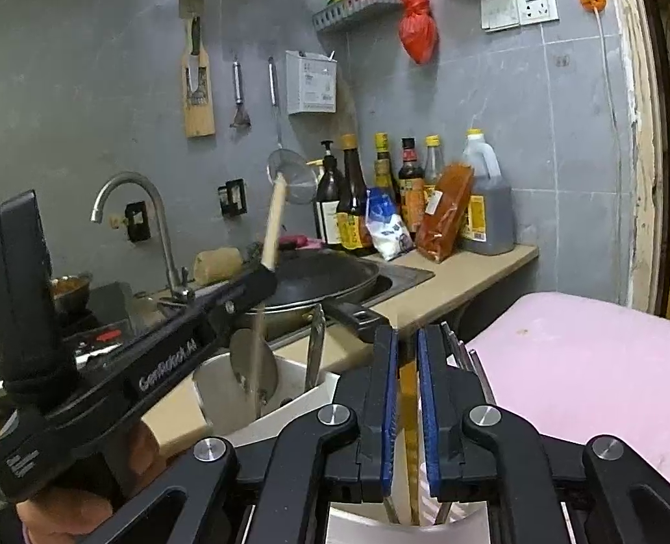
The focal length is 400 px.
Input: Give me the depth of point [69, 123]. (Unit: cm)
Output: About 66.0 centimeters.
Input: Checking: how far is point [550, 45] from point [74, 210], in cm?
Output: About 101.1 centimeters.
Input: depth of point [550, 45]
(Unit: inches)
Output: About 23.2 inches.
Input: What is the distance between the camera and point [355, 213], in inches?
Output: About 33.5 inches.
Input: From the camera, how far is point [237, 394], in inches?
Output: About 9.6 inches.
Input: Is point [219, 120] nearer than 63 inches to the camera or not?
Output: Yes.
